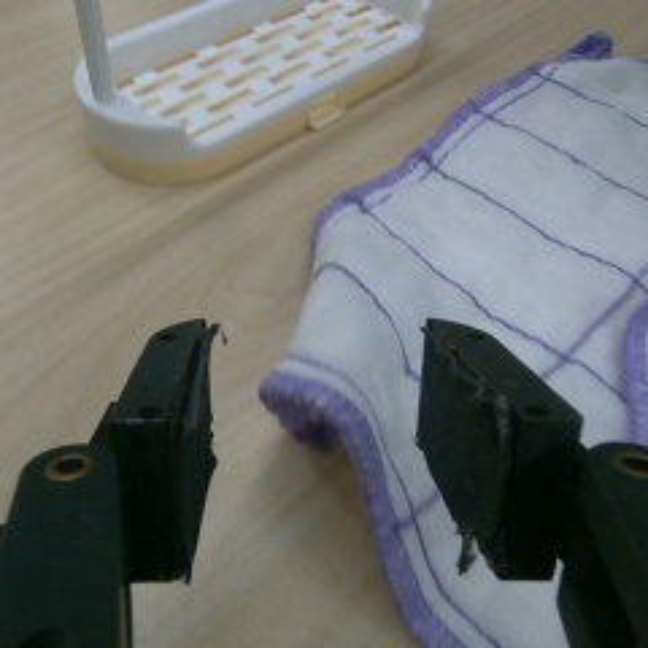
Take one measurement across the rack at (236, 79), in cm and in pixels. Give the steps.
Actual size ≈ 11.9 cm
Edge pixels: (76, 91), (371, 91)
Size in the image = 371 - 76 = 295 px
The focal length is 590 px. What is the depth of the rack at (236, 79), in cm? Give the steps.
Distance = focal length · actual size / size in the image = 590 · 11.9 / 295 = 23.8 cm
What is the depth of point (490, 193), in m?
0.22
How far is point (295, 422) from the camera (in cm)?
15.0
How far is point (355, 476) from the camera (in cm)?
15.2
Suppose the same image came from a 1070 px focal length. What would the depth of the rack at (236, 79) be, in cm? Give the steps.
Distance = focal length · actual size / size in the image = 1070 · 11.9 / 295 = 43.2 cm
